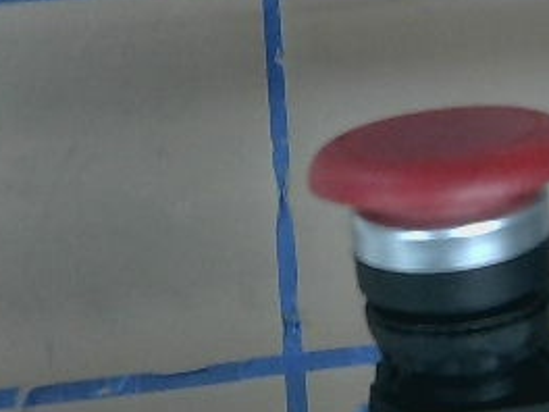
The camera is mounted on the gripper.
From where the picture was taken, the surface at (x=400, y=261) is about 5.2in away.
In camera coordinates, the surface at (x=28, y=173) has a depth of 21.6in.
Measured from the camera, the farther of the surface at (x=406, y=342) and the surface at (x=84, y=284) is the surface at (x=84, y=284).
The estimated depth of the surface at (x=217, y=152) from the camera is 21.4in.
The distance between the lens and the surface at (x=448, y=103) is 21.3in.
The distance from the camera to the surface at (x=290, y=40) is 22.3in.
